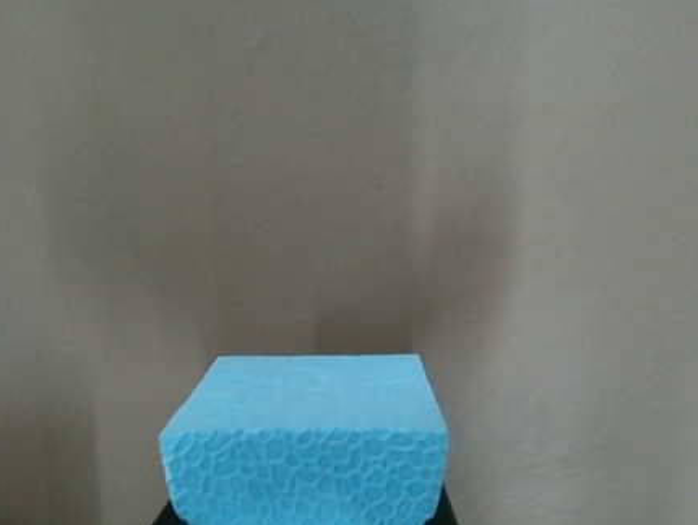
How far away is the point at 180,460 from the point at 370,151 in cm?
10.7

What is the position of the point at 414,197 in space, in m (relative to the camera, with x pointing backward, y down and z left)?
(-0.193, -0.020, -0.020)

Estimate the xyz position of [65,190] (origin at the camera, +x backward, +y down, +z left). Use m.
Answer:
(-0.204, -0.023, 0.091)

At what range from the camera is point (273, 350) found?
20.3 cm

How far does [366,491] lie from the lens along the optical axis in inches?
5.11

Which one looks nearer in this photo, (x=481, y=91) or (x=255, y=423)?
(x=255, y=423)

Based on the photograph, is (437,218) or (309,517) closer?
(309,517)

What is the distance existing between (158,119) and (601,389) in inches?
6.37

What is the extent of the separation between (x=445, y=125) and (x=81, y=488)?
173 mm

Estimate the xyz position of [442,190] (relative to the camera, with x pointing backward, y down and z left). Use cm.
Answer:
(-19.2, -2.1, -2.8)

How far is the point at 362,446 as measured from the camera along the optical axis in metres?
0.128

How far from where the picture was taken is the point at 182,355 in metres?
0.206

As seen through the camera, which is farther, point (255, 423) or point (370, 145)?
point (370, 145)

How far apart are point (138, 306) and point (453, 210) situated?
4.17 inches

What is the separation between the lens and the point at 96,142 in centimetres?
20.1

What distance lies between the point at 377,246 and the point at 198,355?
0.069 metres

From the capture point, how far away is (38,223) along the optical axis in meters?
0.206

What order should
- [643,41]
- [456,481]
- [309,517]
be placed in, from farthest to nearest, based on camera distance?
[456,481], [643,41], [309,517]

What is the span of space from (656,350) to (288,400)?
118 millimetres

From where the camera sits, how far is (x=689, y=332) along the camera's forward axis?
0.189m

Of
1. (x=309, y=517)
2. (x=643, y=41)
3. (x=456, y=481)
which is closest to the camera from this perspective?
(x=309, y=517)

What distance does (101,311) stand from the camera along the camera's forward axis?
20.7cm

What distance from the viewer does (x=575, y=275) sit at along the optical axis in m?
0.191
